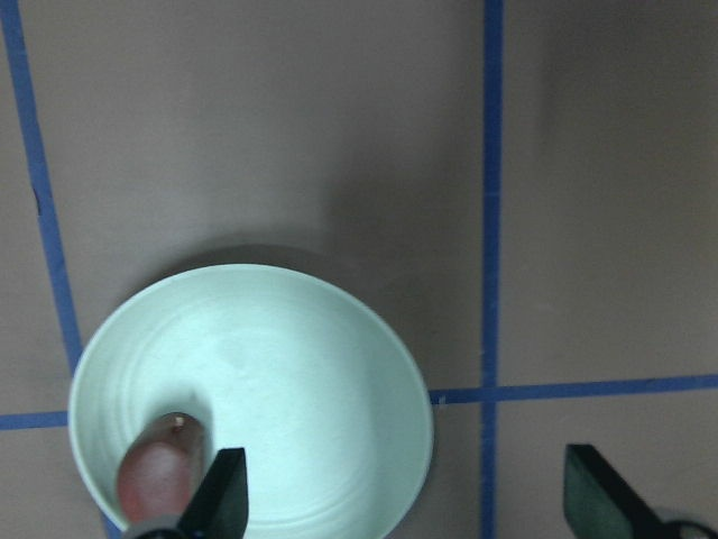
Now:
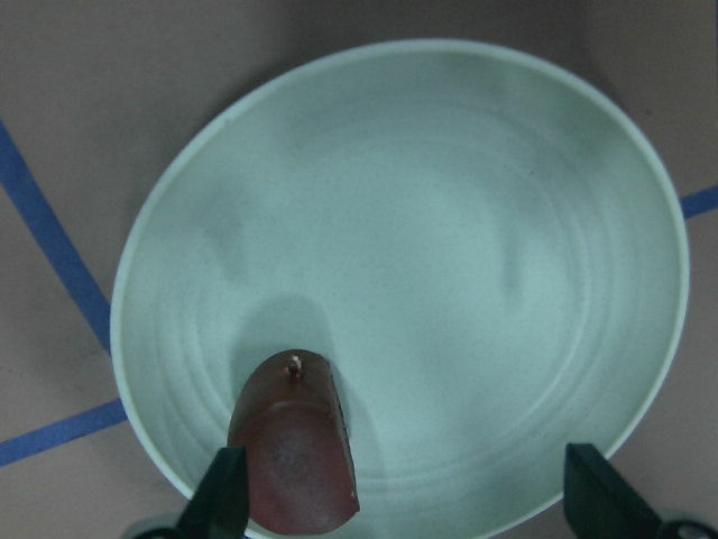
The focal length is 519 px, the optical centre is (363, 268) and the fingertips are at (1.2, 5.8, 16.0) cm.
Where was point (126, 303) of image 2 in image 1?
[91, 357]
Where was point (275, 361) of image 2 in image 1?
[169, 416]
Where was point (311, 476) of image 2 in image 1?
[164, 494]
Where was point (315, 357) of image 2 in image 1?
[194, 422]
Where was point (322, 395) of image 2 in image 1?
[186, 446]
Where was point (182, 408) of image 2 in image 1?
[104, 428]
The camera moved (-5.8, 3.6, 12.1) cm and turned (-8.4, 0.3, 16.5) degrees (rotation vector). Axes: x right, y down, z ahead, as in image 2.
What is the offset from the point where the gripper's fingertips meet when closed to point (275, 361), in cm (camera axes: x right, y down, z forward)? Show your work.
In image 1: (169, 416)
Lens distortion: small
Corrected for the turn = (169, 416) rotated by (8.4, -0.3, -16.5) degrees = (211, 385)
Parallax in x = 211 - 275 = -64 px
Pixels from centre = 211 - 363 = -152 px
Depth = (focal length · move right - pixels from centre · move ahead) / parallax = (519 · (-5.8) - (-152) · 12.1) / (-64) = (-3010.2 - (-1839.2)) / (-64) = -1171 / (-64) = 18.3 cm
Right of the camera = (x - centre x) · depth / focal length = (275 - 363) · 18.3 / 519 = -3.1 cm
Down from the camera = (y - centre y) · depth / focal length = (361 - 268) · 18.3 / 519 = 3.3 cm
Offset = (right, down, depth) - fingertips = (-3.1, 3.3, 18.3) - (1.2, 5.8, 16.0) = (-4.3, -2.5, 2.3) cm
Would the fingertips close on that exact spot? no
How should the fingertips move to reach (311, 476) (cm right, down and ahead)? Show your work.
In image 1: (164, 494)
Lens distortion: small
Corrected for the turn = (164, 494) rotated by (8.4, -0.3, -16.5) degrees = (230, 453)
Parallax in x = 230 - 311 = -81 px
Pixels from centre = 230 - 363 = -133 px
Depth = (focal length · move right - pixels from centre · move ahead) / parallax = (519 · (-5.8) - (-133) · 12.1) / (-81) = (-3010.2 - (-1609.3)) / (-81) = -1400.9 / (-81) = 17.3 cm
Right of the camera = (x - centre x) · depth / focal length = (311 - 363) · 17.3 / 519 = -1.7 cm
Down from the camera = (y - centre y) · depth / focal length = (476 - 268) · 17.3 / 519 = 6.9 cm
Offset = (right, down, depth) - fingertips = (-1.7, 6.9, 17.3) - (1.2, 5.8, 16.0) = (-2.9, 1.1, 1.3) cm
Would the fingertips close on that exact spot? maybe
